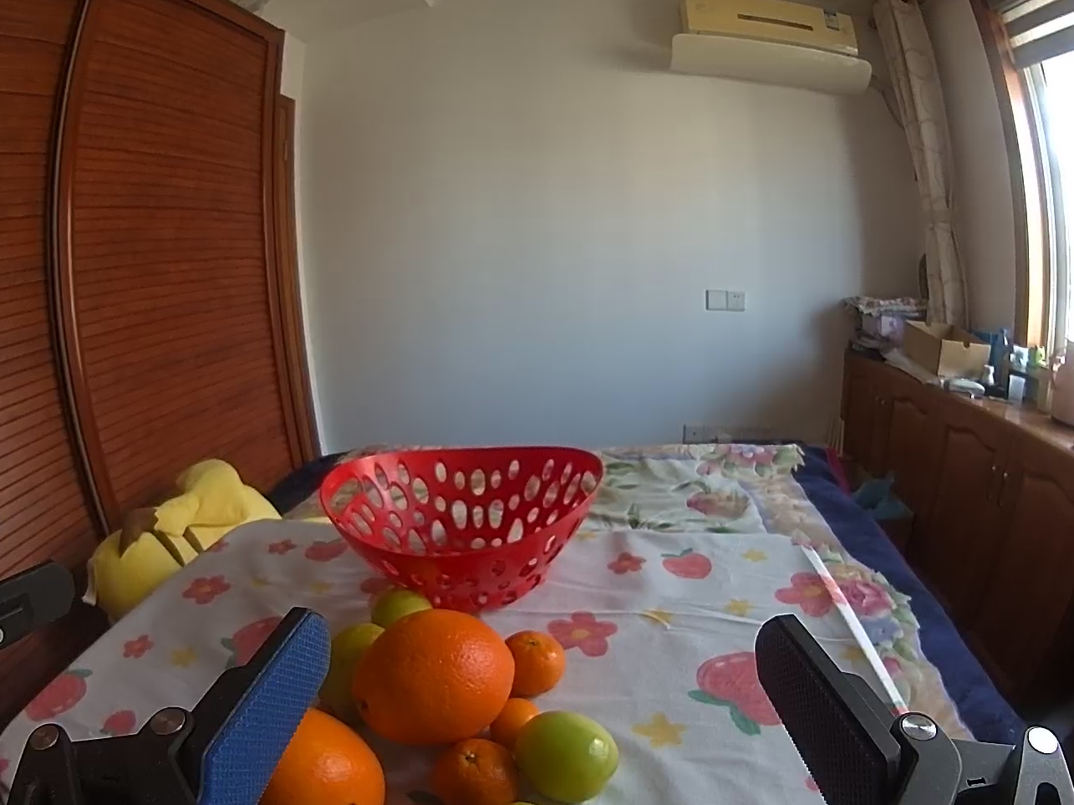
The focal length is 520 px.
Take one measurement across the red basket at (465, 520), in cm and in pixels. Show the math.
Physical size ≈ 18.1 cm
Edges: (340, 535), (578, 527)
Size in the image = √((578 - 340)² + (535 - 527)²) = 238 px
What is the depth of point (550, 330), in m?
2.175
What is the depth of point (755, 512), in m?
1.144
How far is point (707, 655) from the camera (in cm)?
35.1
